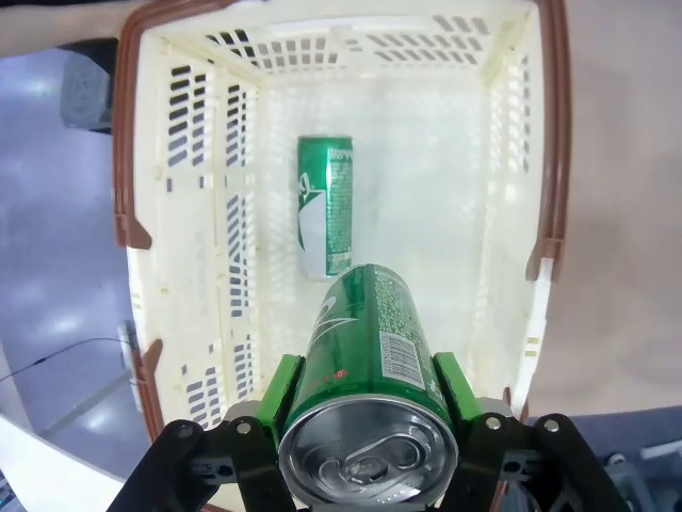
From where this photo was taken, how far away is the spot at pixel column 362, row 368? about 10.8 centimetres
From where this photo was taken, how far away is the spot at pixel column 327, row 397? about 9.8 centimetres
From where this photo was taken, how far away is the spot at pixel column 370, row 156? about 36.5 centimetres
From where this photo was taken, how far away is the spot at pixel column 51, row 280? about 158.6 centimetres
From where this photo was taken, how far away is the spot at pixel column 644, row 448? about 121.9 centimetres
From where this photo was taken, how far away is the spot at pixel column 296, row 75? about 33.7 centimetres
